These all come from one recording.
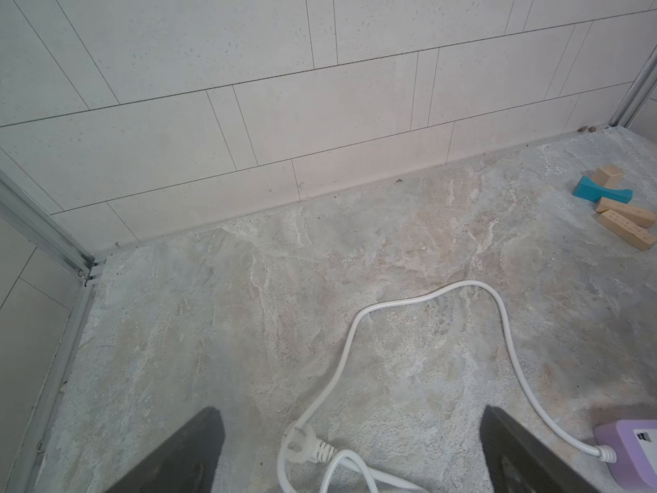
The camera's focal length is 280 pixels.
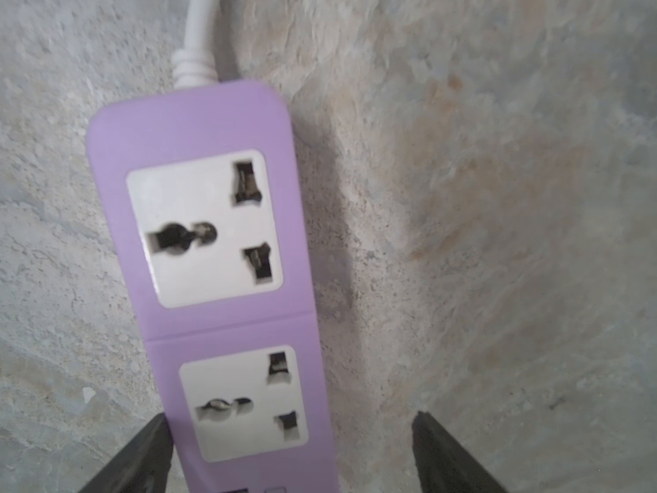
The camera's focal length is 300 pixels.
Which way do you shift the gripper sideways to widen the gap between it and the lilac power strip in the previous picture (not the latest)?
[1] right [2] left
[2]
